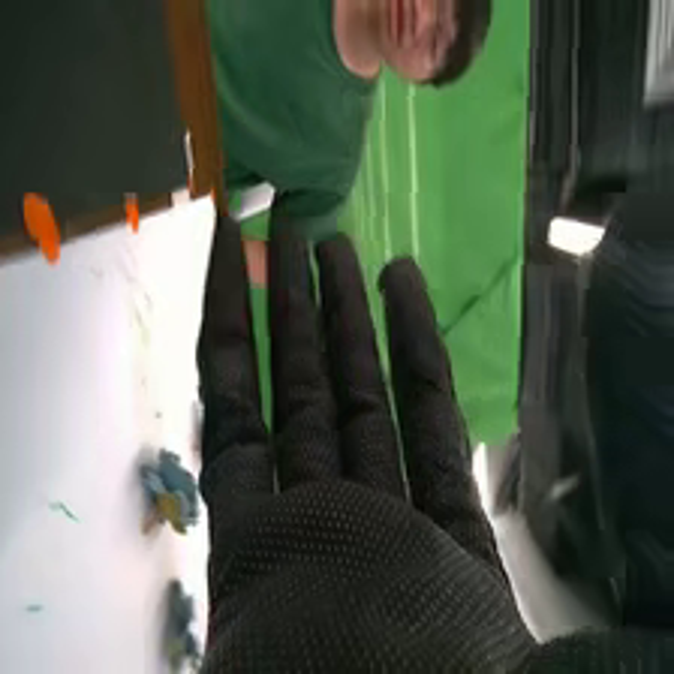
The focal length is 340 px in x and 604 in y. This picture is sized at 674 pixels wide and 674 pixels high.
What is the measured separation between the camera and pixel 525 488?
12.027 ft

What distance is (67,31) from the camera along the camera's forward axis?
0.620 feet

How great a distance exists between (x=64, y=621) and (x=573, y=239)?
2.710 meters

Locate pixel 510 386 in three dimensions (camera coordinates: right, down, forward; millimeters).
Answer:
(783, 135, 1563)

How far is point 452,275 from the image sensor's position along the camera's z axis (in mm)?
1450

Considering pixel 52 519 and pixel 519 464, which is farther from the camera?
pixel 519 464

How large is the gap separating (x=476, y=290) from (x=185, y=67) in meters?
1.349

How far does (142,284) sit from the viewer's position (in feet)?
0.803

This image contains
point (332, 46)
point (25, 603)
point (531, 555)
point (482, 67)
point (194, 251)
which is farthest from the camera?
point (531, 555)

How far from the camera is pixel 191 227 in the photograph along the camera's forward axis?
0.342m

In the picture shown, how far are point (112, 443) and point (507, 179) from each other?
1533 mm

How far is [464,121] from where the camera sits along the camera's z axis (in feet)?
4.479

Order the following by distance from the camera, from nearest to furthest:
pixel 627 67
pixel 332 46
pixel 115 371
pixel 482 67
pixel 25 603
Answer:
pixel 25 603
pixel 115 371
pixel 332 46
pixel 482 67
pixel 627 67

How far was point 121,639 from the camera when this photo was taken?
19.5 cm

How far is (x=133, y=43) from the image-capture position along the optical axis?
0.258 metres

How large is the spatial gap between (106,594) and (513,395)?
1671 mm

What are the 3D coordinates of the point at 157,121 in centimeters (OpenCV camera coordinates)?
(-15.6, -10.3, 28.9)

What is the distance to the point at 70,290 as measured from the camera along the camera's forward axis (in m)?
0.176

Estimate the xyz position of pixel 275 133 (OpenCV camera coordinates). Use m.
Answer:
(-0.142, -0.246, 0.739)

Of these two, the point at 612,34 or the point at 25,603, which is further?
the point at 612,34

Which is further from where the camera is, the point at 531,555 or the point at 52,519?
the point at 531,555

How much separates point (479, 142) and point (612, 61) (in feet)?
4.837

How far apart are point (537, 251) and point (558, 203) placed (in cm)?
31.7
